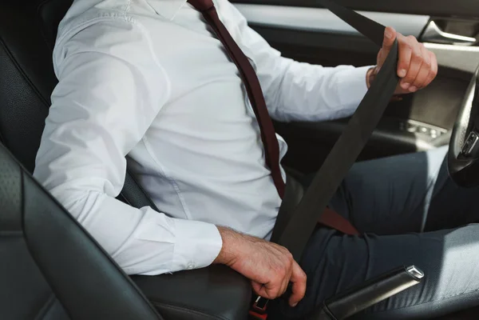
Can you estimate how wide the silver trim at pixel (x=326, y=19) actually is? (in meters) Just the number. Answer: 0.05
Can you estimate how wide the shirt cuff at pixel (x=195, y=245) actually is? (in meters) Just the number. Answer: 0.09
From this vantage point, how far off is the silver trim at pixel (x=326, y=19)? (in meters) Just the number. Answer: 2.03
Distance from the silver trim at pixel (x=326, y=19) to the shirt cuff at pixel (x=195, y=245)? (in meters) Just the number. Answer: 0.82
